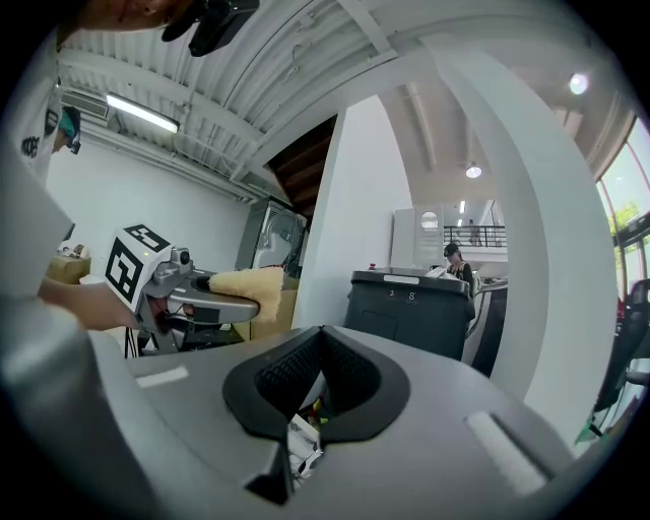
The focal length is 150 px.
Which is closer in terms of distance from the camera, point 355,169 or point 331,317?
point 331,317

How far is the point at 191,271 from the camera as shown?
0.18 m

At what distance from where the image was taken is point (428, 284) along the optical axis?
0.46m

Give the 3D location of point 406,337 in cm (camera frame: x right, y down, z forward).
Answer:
(31.2, 31.5, 49.7)

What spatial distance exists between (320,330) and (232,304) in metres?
0.11

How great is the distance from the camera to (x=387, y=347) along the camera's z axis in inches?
2.90

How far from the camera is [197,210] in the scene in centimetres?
241.9

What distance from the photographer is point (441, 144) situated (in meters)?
2.87

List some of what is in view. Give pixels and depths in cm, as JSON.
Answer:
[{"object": "dark grey bin", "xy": [407, 305], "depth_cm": 53.1}, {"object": "scrubber", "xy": [255, 287], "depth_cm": 16.8}]

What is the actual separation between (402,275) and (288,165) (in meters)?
2.13

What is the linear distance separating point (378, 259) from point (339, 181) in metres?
0.81

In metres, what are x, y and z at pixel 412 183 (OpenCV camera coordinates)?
(2.791, -2.237, 4.184)

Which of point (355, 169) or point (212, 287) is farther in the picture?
point (355, 169)

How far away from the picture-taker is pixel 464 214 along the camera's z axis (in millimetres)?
4097

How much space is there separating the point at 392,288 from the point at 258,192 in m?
2.97

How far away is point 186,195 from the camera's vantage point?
2220mm

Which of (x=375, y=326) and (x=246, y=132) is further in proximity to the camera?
(x=246, y=132)

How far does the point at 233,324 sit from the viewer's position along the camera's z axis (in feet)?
2.63
